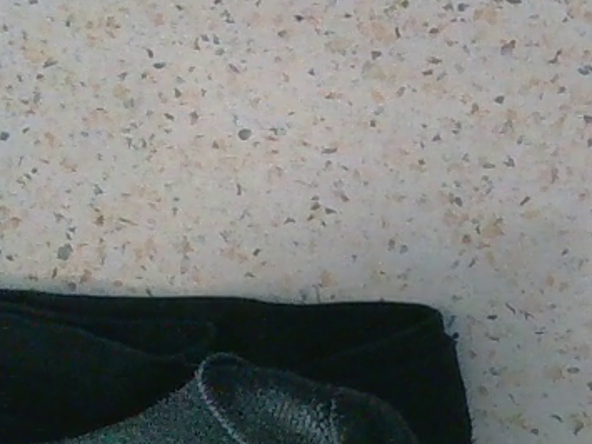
1. Could you estimate how far the t-shirt seen at (107, 363) is from the camera?
Close to 176 millimeters.
2. Which lies at the greater depth: the spot at pixel (47, 441) or the spot at pixel (566, 269)?
The spot at pixel (47, 441) is further.
3. Of the two, the spot at pixel (39, 287) and the spot at pixel (532, 326), which is closest to the camera?
That's the spot at pixel (532, 326).
4. What is the distance between the camera and the spot at pixel (199, 152)?
Somewhere near 183 millimeters.
5. how far away is the t-shirt seen at (107, 363) from the spot at pixel (250, 156)
Just about 66 millimeters.
